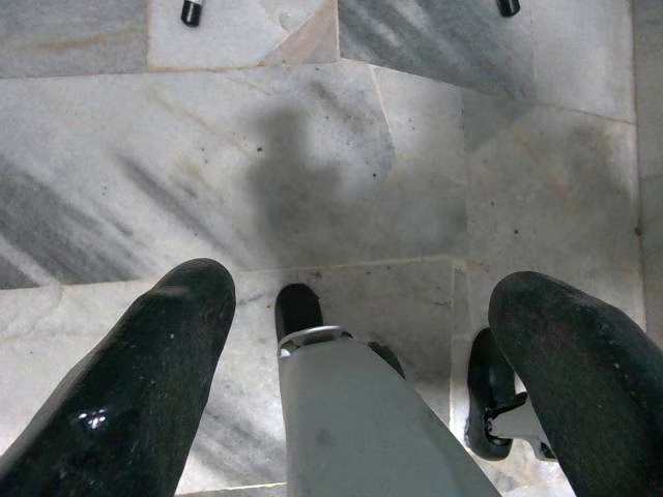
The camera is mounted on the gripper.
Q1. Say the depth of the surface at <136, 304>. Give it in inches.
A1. 2.9 inches.

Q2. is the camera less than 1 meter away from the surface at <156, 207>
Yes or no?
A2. Yes.

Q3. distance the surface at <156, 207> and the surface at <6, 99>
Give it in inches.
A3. 10.7 inches.

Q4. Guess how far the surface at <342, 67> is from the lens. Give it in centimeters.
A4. 66.0 centimeters.

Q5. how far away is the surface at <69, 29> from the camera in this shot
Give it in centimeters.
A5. 63.1 centimeters.

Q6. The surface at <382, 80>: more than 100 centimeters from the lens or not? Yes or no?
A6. No.

